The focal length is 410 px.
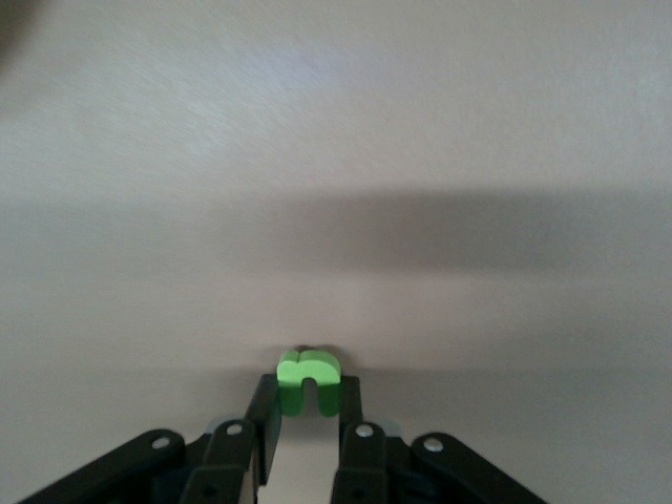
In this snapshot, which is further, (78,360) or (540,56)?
(78,360)

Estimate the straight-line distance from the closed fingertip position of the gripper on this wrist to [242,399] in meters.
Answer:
0.031

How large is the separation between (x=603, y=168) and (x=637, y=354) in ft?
0.245

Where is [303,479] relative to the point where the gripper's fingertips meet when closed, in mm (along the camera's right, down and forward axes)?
(-4, 39, 13)

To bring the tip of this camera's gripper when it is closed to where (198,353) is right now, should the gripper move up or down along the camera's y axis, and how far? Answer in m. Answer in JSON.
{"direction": "up", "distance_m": 0.019}

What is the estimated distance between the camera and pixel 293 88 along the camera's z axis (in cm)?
14.3

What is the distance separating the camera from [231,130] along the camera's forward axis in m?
0.147

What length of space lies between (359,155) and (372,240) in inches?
1.24

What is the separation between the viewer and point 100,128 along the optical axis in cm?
15.0

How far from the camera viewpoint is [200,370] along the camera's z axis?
168 millimetres

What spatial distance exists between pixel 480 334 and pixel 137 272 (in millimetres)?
138

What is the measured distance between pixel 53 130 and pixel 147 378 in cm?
10.4

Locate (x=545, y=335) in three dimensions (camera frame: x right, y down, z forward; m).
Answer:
(0.081, 0.032, 0.157)

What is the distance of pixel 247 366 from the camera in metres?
0.167

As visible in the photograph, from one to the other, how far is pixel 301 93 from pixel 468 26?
61 millimetres

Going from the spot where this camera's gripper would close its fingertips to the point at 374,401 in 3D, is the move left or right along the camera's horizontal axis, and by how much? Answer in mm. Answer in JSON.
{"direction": "right", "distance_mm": 26}

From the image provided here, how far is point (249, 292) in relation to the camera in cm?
16.0

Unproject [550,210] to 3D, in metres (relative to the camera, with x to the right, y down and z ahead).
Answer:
(0.077, -0.016, 0.147)

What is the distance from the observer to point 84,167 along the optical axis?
0.502ft

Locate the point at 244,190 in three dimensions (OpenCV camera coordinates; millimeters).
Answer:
(-35, -24, 152)

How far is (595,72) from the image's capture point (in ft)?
0.449

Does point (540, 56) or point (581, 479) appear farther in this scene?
point (581, 479)

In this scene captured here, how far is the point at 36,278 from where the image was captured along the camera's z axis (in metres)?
0.164

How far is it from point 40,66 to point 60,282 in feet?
0.269
